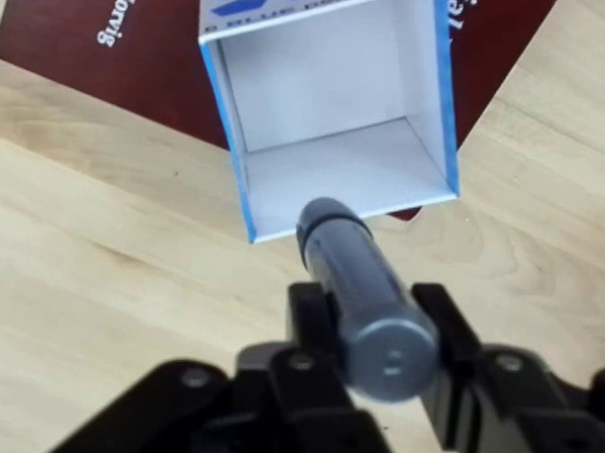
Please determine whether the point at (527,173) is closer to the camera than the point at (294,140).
No
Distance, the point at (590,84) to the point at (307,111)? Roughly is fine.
7 inches
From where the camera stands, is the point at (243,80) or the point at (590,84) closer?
The point at (243,80)
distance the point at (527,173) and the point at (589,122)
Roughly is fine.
2 inches
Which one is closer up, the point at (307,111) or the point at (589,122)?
The point at (307,111)
